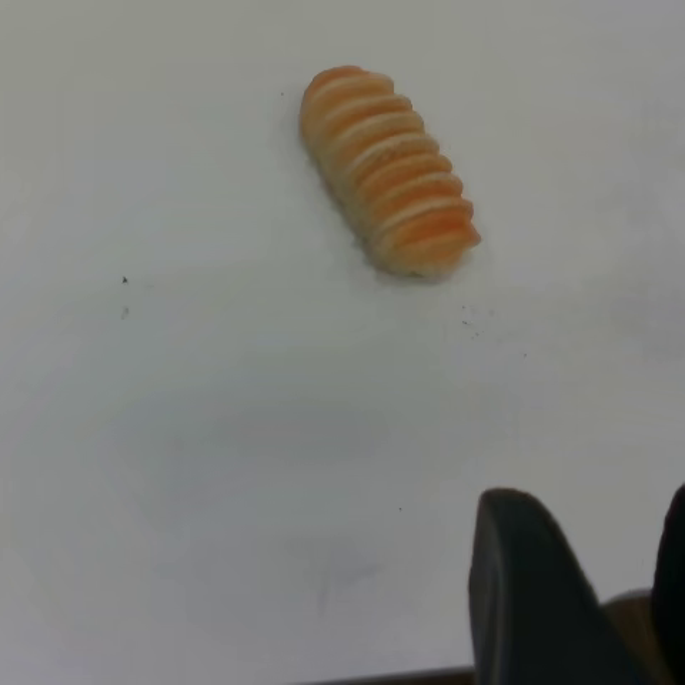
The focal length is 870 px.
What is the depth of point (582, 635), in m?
0.085
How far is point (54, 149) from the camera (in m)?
0.555
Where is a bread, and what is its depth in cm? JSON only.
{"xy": [388, 169], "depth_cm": 45.9}
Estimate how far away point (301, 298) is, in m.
0.494
